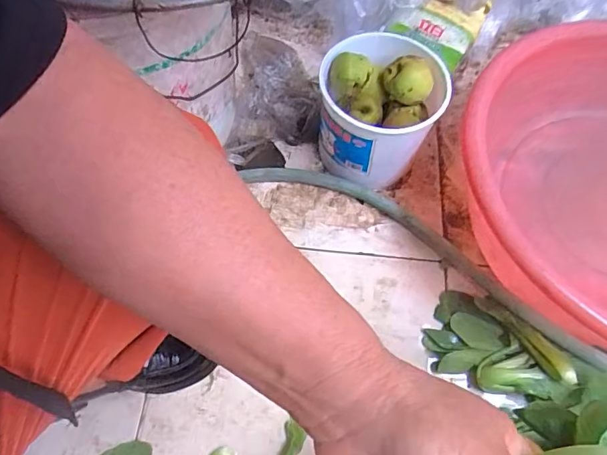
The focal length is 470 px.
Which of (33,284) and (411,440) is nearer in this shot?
(411,440)

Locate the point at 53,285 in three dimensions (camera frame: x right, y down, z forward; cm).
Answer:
(-14.4, 3.3, 26.8)

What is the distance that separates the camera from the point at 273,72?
0.877 meters

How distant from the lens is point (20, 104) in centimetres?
18.1

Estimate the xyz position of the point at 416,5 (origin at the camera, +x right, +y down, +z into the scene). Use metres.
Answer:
(0.200, -0.394, 0.828)

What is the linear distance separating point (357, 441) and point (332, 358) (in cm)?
3.7

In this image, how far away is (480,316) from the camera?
0.661 meters

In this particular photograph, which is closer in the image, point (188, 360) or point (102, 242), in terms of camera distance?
point (102, 242)

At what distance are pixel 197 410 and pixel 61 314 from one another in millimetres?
376

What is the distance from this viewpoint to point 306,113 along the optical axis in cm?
82.5

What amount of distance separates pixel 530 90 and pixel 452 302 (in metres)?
0.377

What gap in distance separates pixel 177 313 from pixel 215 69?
0.505 meters

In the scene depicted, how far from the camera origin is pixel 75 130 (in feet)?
0.612

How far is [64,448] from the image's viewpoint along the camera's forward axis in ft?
1.892

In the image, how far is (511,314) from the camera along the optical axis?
0.647 m

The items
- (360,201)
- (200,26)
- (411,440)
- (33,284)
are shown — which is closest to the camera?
(411,440)

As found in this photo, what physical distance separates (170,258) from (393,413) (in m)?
0.112

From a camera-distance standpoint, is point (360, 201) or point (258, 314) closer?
point (258, 314)

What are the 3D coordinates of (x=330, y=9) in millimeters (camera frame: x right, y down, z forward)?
(55, -438, 937)

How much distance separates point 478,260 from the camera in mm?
723

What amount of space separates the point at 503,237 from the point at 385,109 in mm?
271

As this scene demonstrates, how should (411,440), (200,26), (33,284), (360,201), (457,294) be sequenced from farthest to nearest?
(360,201) → (457,294) → (200,26) → (33,284) → (411,440)

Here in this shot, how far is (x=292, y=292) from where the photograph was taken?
205mm
